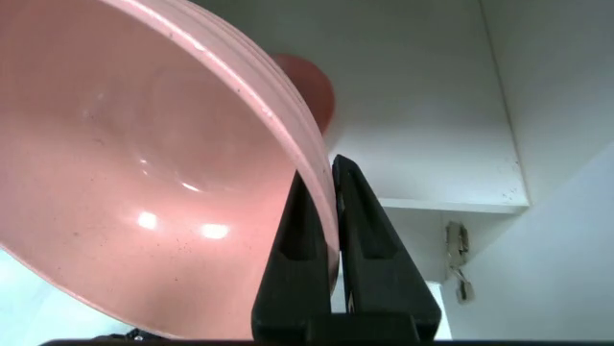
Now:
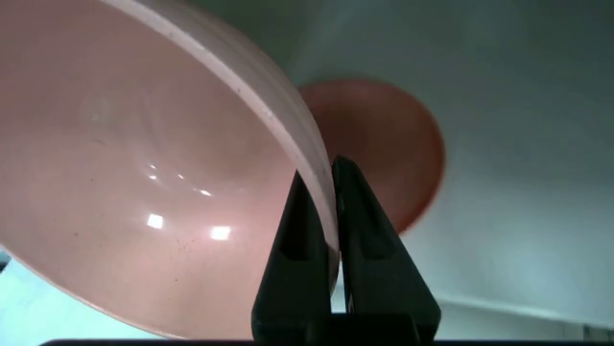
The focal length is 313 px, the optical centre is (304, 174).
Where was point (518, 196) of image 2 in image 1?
[378, 133]
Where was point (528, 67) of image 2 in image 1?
[394, 51]
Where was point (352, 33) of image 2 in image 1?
[280, 22]
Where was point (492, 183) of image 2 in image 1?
[363, 125]
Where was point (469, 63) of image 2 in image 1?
[359, 48]
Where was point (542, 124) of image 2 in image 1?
[397, 88]
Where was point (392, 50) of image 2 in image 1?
[308, 36]
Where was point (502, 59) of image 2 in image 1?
[380, 45]
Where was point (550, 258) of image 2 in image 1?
[390, 167]
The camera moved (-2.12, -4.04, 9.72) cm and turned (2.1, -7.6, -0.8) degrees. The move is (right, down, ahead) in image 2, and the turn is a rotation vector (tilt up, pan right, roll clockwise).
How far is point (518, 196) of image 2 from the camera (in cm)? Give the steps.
Match in image 1: (378, 133)
Lens distortion: small
Without the rotation = (378, 133) rotated by (-2.1, 7.6, 0.8) degrees = (424, 145)
Parallax in x = 424 - 518 = -94 px
Pixels from centre = 424 - 304 = 120 px
Depth = (focal length · move right - pixels from centre · move ahead) / parallax = (313 · (-2.12) - 120 · 9.72) / (-94) = (-663.56 - 1166.4) / (-94) = -1829.96 / (-94) = 19.5 cm
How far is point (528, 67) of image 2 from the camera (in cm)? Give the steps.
Match in image 1: (394, 51)
Lens distortion: small
Without the rotation = (394, 51) rotated by (-2.1, 7.6, 0.8) degrees = (441, 60)
Parallax in x = 441 - 528 = -87 px
Pixels from centre = 441 - 304 = 137 px
Depth = (focal length · move right - pixels from centre · move ahead) / parallax = (313 · (-2.12) - 137 · 9.72) / (-87) = (-663.56 - 1331.64) / (-87) = -1995.2 / (-87) = 22.9 cm
